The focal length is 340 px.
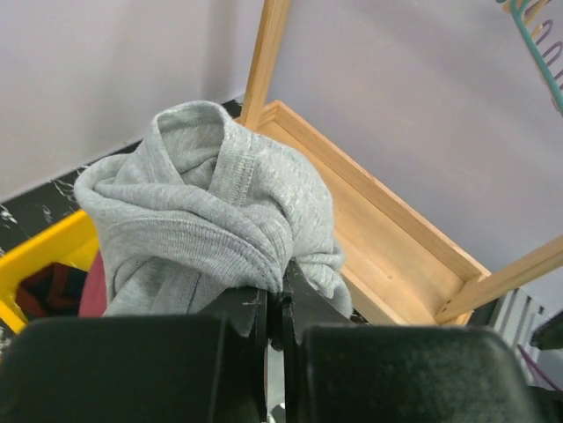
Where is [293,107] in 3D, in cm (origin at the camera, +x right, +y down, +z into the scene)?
(2.6, -26.0, 83.0)

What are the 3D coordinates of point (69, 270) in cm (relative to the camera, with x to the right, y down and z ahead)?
(-29.5, 7.7, 46.9)

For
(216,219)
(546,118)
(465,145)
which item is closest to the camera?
(216,219)

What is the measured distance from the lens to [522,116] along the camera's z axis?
1.801 ft

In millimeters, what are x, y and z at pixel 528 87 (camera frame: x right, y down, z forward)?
(380, -196, 525)

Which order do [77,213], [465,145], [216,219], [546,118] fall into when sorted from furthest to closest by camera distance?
[465,145] > [546,118] > [77,213] > [216,219]

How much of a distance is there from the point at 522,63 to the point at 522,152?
0.146 metres

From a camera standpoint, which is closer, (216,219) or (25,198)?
(216,219)

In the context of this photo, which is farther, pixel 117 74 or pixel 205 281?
pixel 117 74

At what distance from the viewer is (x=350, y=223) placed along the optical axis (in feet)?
2.248

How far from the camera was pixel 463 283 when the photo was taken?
67.2cm

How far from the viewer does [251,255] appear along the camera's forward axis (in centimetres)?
10.9

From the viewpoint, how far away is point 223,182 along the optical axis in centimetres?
12.3

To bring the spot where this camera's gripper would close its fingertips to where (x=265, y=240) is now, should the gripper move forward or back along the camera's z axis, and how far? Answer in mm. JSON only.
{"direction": "back", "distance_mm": 37}

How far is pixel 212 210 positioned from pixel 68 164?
59.3 centimetres

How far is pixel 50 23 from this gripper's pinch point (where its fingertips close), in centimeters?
46.5

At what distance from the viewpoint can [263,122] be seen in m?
0.769

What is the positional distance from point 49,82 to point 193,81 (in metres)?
0.274

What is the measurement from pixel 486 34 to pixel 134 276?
0.618m

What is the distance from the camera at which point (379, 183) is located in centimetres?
70.5

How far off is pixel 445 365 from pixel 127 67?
627mm

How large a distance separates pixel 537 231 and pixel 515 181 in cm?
10.7

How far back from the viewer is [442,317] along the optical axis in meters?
0.598

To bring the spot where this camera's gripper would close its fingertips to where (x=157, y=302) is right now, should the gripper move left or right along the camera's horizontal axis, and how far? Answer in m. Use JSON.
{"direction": "left", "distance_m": 0.044}

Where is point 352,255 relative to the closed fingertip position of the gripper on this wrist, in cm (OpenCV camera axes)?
(13.2, 5.6, 49.3)

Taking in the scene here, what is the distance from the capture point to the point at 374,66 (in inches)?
25.86

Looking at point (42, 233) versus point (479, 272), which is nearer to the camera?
point (42, 233)
